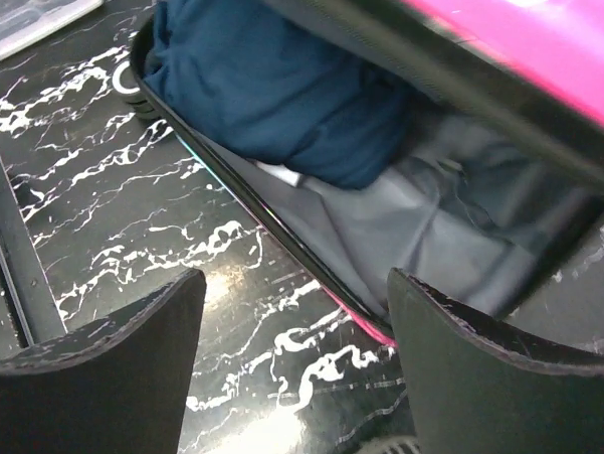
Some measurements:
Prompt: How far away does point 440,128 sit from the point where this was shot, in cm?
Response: 43.2

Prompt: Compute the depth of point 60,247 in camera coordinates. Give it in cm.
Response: 42.1

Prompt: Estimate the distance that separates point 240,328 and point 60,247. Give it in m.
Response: 0.220

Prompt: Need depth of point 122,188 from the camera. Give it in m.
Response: 0.444

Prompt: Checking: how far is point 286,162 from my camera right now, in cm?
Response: 37.5

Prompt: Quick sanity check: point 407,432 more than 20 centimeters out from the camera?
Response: yep

